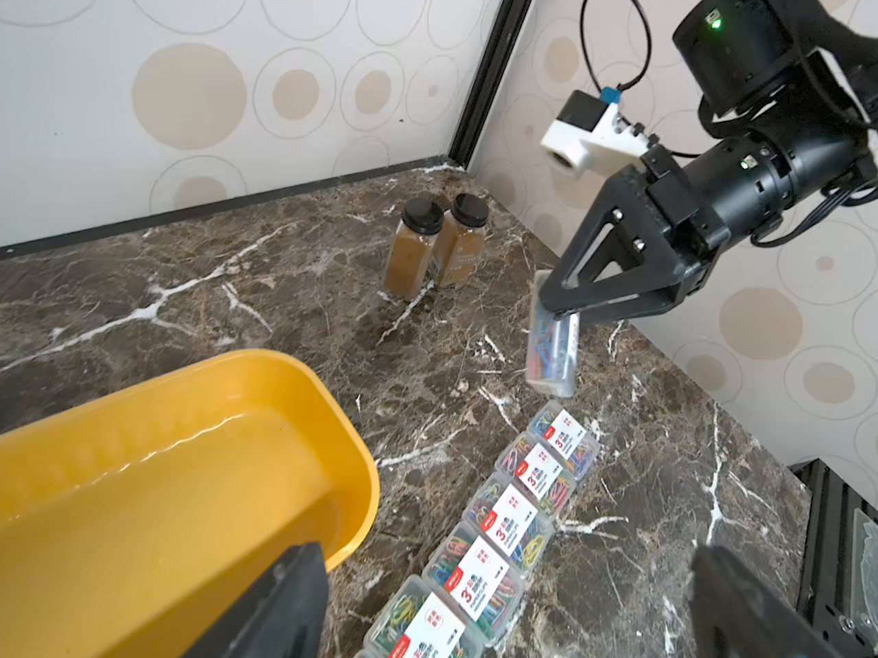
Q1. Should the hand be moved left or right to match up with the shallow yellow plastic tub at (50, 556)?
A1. Left

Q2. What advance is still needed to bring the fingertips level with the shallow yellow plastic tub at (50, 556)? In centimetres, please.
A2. 12.2 centimetres

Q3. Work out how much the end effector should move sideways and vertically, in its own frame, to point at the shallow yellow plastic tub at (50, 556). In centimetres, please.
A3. 27.3 centimetres to the left, 16.3 centimetres down

